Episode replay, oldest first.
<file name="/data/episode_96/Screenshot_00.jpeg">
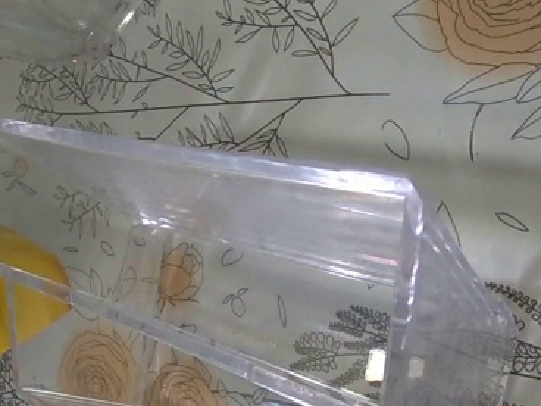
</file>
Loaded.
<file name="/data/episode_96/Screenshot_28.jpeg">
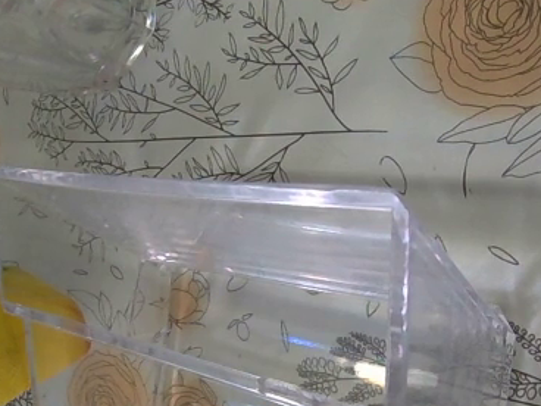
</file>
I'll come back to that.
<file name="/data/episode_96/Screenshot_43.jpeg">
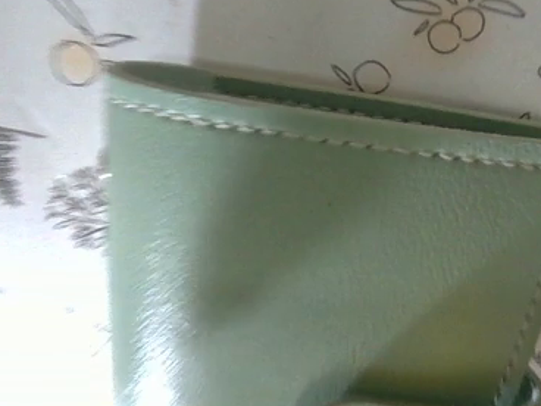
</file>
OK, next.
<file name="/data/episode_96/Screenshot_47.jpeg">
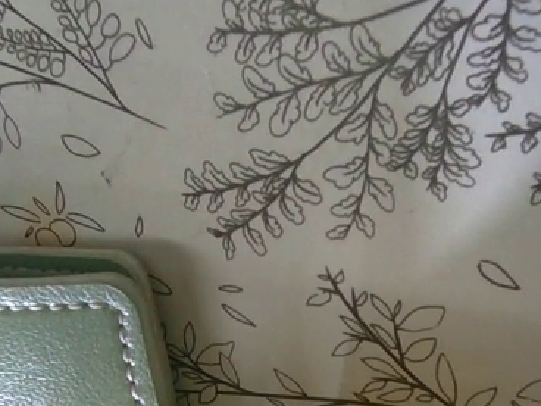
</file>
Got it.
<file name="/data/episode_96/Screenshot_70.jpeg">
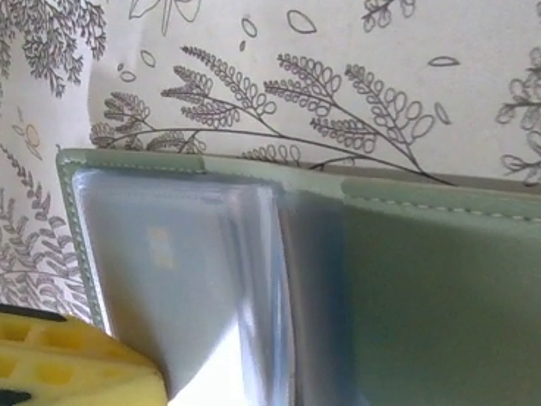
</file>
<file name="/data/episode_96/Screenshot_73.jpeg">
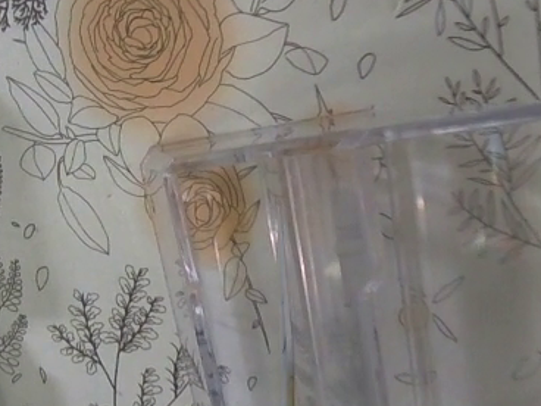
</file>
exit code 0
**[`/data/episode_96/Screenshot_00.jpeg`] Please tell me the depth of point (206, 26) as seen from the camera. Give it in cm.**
approximately 17.3 centimeters

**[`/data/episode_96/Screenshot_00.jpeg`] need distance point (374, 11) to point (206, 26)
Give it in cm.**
approximately 5.4 centimeters

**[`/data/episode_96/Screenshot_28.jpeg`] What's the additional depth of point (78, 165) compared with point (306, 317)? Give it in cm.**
approximately 6.3 centimeters

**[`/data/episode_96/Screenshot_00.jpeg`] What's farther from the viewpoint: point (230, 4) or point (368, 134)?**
point (230, 4)

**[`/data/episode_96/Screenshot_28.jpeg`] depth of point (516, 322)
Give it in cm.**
approximately 12.2 centimeters

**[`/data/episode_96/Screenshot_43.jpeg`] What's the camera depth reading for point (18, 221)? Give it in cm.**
approximately 11.9 centimeters

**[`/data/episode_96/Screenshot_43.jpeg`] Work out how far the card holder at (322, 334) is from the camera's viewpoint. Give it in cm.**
approximately 8.7 centimeters

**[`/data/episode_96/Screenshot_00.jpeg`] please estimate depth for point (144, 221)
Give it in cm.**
approximately 17.3 centimeters

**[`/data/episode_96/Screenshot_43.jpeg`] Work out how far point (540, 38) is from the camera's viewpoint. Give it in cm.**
approximately 9.0 centimeters

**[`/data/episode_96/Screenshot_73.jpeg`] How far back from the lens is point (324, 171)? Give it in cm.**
approximately 14.7 centimeters

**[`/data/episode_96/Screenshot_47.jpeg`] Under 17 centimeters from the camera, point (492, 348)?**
yes

